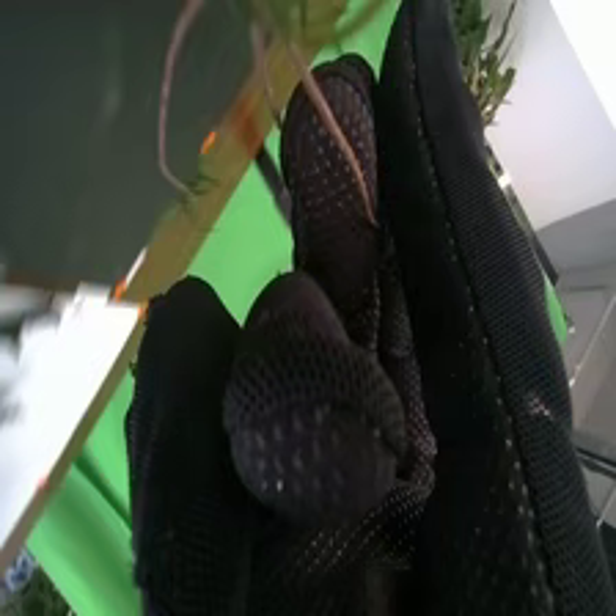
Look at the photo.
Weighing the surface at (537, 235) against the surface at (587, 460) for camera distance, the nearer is the surface at (587, 460).
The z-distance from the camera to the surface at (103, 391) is 1.3 feet.
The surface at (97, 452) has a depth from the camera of 4.2 feet.
